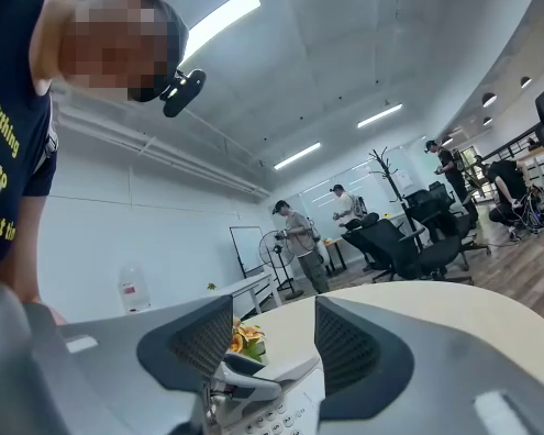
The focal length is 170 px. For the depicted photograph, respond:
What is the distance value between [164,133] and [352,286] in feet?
13.894

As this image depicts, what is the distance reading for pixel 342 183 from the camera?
172.65 inches

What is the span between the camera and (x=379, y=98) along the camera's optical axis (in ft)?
10.709

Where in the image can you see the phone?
(267, 431)

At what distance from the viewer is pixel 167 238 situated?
7.041 ft

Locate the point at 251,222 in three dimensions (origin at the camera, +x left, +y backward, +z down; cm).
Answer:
(54.7, -431.1, 12.9)

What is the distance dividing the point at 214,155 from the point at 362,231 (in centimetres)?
346.7

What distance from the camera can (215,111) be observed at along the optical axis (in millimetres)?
2765

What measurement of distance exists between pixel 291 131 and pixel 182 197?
117.38 inches

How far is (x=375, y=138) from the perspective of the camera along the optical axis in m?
3.988

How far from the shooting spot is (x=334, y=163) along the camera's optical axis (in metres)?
4.458

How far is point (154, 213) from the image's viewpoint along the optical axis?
2110 millimetres

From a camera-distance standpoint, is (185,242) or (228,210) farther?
(228,210)

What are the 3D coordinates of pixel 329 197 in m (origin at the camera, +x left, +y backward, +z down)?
(-1.619, -4.525, -0.579)

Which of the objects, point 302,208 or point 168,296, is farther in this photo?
point 302,208

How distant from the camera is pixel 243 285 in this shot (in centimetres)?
196.5

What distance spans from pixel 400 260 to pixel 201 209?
3110 millimetres

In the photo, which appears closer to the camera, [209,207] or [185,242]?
[185,242]
